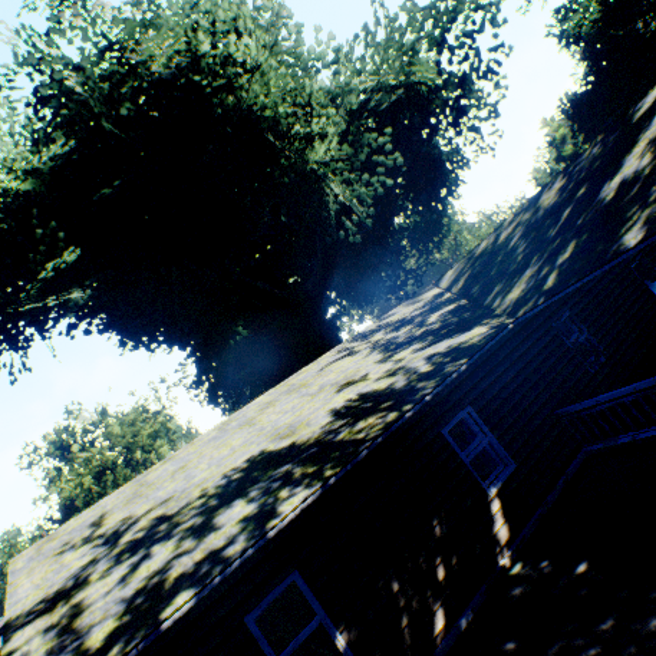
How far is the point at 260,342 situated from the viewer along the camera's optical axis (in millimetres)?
26146

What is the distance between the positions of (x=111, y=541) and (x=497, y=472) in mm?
10016

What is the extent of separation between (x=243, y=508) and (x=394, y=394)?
11.4ft

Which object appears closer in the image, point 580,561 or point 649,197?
point 580,561

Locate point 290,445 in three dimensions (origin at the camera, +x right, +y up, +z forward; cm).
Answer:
(-72, -225, 871)

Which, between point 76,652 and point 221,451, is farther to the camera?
point 221,451

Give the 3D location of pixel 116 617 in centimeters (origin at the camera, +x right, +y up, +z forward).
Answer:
(-269, -369, 573)

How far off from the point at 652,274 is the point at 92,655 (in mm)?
17925

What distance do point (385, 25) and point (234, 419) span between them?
19.4 m

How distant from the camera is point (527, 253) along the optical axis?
11509 mm

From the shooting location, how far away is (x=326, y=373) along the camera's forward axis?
12.7 metres

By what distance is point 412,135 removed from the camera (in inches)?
878

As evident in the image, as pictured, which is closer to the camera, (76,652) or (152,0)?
(76,652)

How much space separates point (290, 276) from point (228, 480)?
18268 millimetres

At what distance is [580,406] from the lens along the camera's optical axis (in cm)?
1035

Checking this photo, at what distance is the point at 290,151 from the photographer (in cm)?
1597

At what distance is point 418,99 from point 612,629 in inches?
875

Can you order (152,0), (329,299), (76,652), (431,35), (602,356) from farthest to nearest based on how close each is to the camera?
(329,299), (152,0), (431,35), (602,356), (76,652)

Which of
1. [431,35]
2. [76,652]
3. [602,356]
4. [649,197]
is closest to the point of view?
[76,652]

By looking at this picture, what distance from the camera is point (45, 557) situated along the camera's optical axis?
903 cm

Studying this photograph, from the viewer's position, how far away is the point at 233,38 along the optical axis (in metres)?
14.3

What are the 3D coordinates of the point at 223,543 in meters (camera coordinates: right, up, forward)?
(-1.46, -3.00, 6.32)

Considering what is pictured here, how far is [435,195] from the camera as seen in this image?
78.2ft
